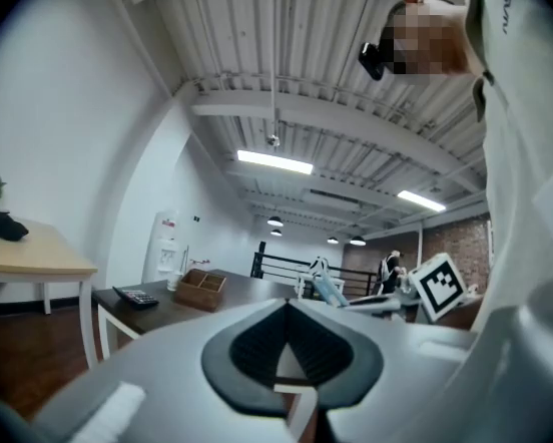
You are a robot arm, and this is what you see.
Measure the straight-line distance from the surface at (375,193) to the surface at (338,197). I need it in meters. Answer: 0.95
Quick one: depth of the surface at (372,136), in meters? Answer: 1.56
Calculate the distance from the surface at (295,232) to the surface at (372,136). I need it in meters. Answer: 3.67
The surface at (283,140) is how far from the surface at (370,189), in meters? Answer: 2.40
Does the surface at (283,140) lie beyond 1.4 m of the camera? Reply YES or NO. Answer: YES
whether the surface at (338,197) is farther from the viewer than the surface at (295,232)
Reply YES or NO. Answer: NO
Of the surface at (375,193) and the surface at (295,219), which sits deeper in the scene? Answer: surface at (295,219)
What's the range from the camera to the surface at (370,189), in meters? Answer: 3.32
